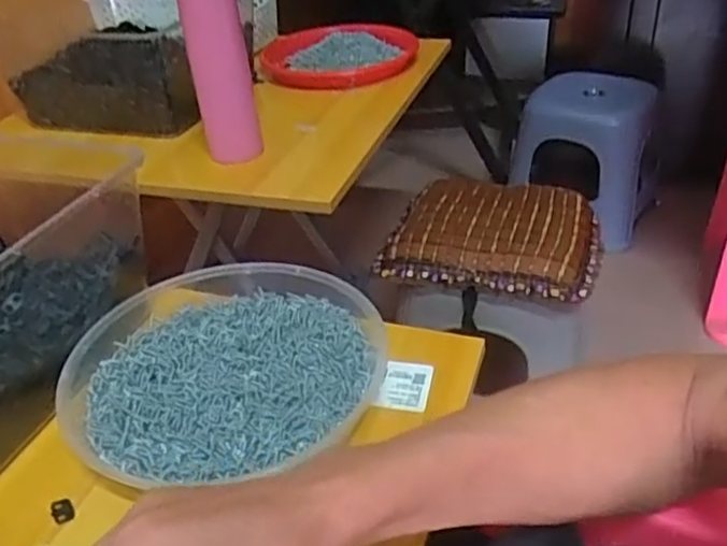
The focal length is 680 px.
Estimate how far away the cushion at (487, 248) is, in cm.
100.8
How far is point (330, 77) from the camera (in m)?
1.066
